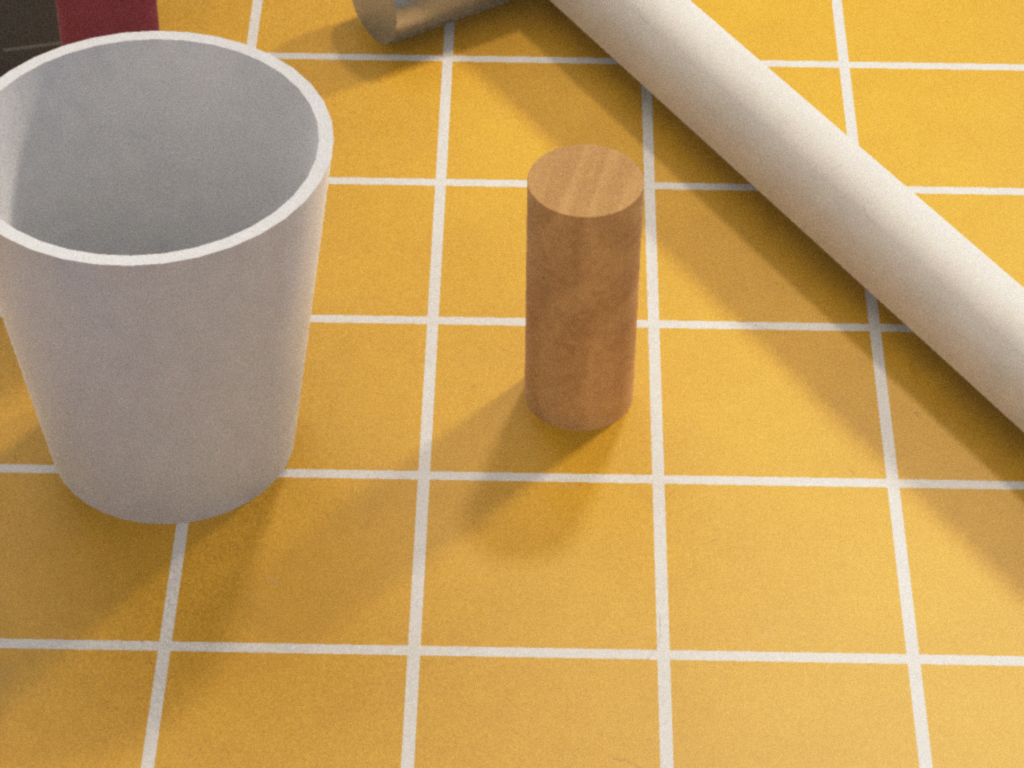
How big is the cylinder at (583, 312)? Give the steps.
Physical size ≈ 6.8 cm
Endpoints: (581, 430), (586, 144)
Apparent size = √((586 − 581)² + (430 − 144)²) = 286 px
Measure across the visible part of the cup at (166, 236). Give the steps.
Physical size ≈ 10.8 cm
Endpoints: (166, 523), (167, 31)
Apparent size = √((167 − 166)² + (523 − 31)²) = 492 px
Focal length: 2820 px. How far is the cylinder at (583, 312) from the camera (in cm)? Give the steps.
Distance from the camera = focal length × physical size ÷ apparent size = 2820 × 6.8 ÷ 286 = 67.0 cm
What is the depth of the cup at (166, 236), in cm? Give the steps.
Distance from the camera = focal length × physical size ÷ apparent size = 2820 × 10.8 ÷ 492 = 61.9 cm
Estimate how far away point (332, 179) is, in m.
0.714
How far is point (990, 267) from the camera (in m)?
0.652
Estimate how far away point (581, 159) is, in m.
0.619
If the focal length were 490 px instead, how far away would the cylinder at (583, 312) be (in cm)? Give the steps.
Distance from the camera = focal length × physical size ÷ apparent size = 490 × 6.8 ÷ 286 = 11.7 cm
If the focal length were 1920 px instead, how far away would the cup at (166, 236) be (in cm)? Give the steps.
Distance from the camera = focal length × physical size ÷ apparent size = 1920 × 10.8 ÷ 492 = 42.1 cm
